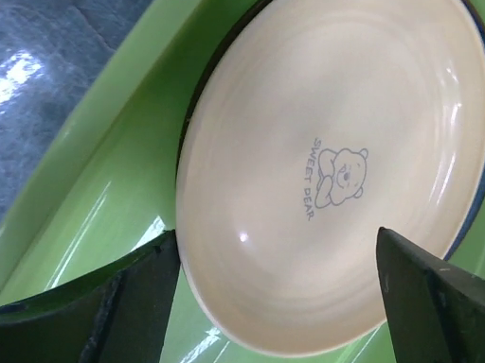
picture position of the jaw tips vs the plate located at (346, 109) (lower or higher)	lower
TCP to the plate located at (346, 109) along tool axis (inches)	3.0
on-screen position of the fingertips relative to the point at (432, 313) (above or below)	above
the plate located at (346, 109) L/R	right
